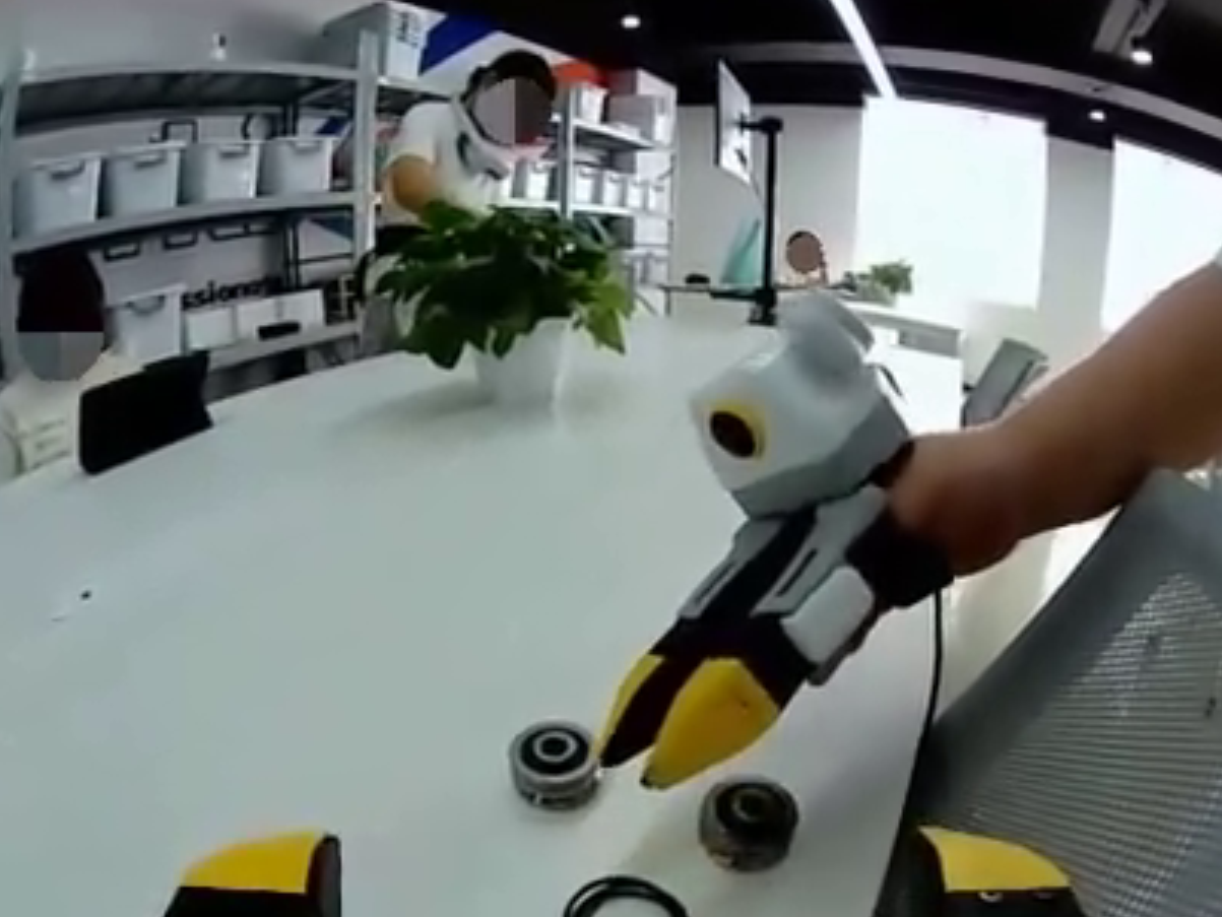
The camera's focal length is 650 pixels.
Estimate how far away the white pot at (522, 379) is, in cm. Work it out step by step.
Real span: about 12.5 cm
Edge pixels: (476, 364), (562, 364)
Span in the image = 562 - 476 = 86 px
Depth = focal length * real span / span in the image = 650 * 12.5 / 86 = 94.5 cm
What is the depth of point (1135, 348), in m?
0.23
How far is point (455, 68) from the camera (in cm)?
294.8
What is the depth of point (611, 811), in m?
0.27
